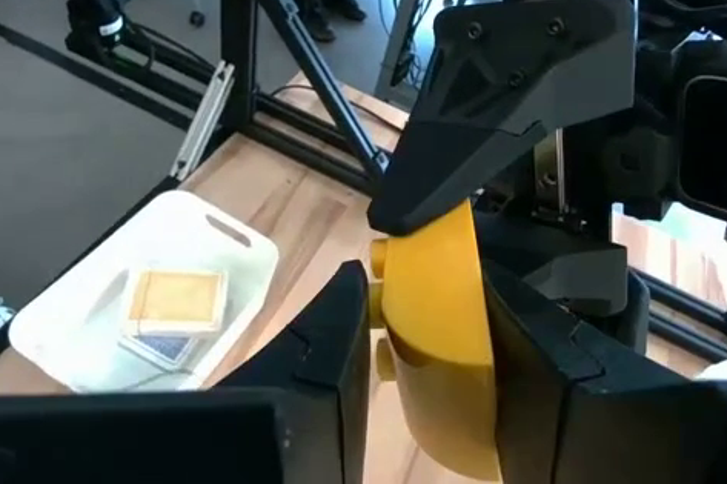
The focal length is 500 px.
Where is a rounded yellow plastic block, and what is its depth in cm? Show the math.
Position in the image: (434, 306)
Opposite edges: (391, 353), (489, 339)
Size in the image = √((489 - 391)² + (353 - 339)²) = 99 px
Real size ≈ 1.7 cm
Distance = focal length × real size / size in the image = 500 × 1.7 / 99 = 8.6 cm
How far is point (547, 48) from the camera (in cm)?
12.7
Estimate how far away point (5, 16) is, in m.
1.971
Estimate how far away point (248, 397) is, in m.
0.036
